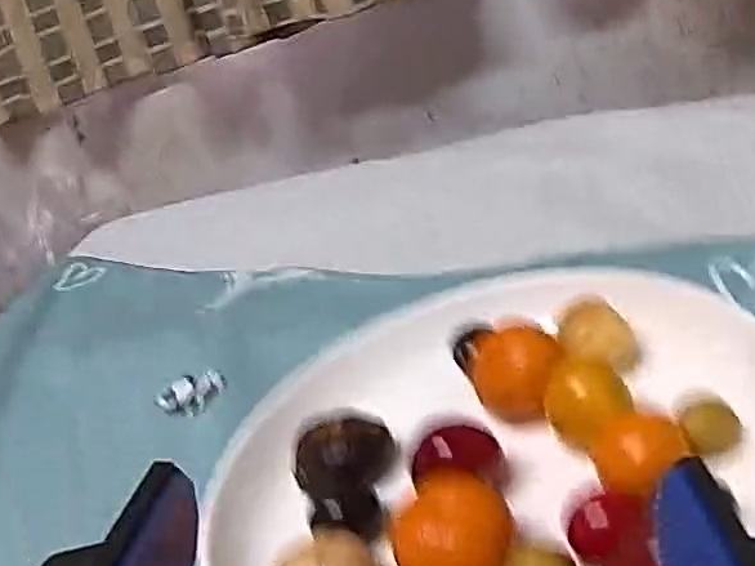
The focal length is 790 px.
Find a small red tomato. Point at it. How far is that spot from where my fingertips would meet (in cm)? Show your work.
Where the fingertips would meet: at (438, 487), depth ≈ 12.9 cm
Small red tomato: at (459, 448), depth ≈ 31.4 cm
Forward = object depth - fingertip depth = 31.4 - 12.9 = 18.5 cm
Right of the fingertips ≈ 1.0 cm
Down from the fingertips ≈ 3.6 cm
Total distance = √(forward² + right² + down²) = √(18.5² + 1.0² + 3.6²) = 18.9 cm
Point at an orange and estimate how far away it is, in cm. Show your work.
Pixel: (452, 534)
Edge pixels: (394, 516), (507, 551)
Span in pixels = √((507 - 394)² + (551 - 516)²) = 118 px
True span ≈ 4.4 cm
Distance = focal length · true span / span in pixels = 790 · 4.4 / 118 = 29.5 cm
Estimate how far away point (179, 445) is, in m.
0.429
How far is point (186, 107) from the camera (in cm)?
126.0
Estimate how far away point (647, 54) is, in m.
1.058
